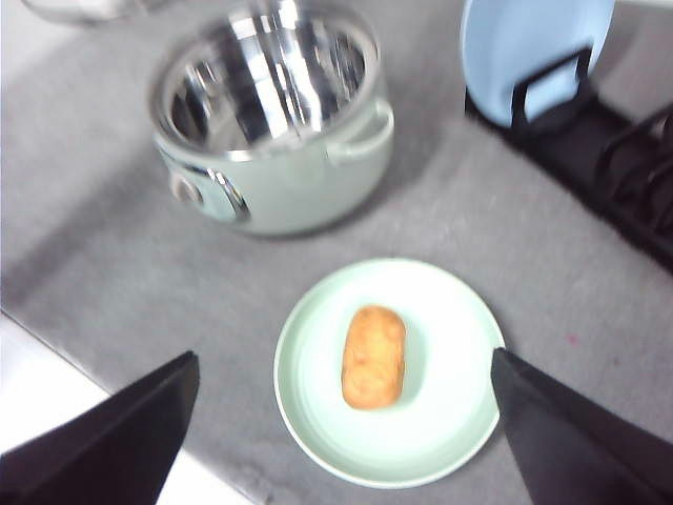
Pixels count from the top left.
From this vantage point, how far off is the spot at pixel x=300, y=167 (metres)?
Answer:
0.432 m
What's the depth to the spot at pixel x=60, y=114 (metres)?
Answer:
0.732 m
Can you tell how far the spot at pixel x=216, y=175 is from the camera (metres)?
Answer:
0.439 m
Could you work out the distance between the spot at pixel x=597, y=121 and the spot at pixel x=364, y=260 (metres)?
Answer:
0.315 m
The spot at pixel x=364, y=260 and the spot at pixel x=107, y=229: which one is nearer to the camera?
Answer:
The spot at pixel x=364, y=260
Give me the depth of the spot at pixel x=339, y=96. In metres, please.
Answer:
0.550 m
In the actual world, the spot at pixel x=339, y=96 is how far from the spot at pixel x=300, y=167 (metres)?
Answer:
0.160 m
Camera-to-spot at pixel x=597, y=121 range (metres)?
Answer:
0.547 m
